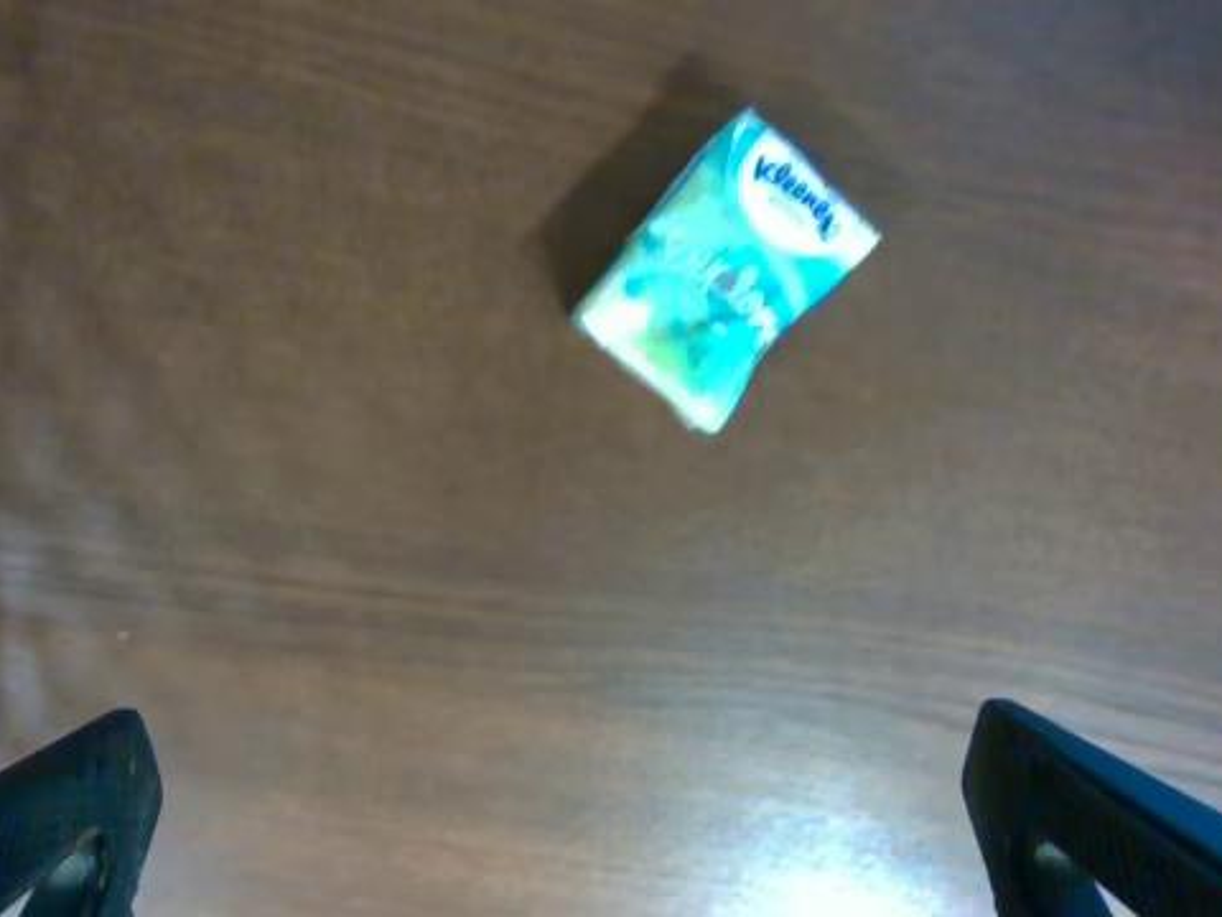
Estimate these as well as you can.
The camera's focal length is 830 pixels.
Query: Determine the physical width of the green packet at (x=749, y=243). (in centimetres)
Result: Approx. 4.8 cm
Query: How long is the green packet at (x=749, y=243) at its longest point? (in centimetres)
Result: Approx. 7.5 cm
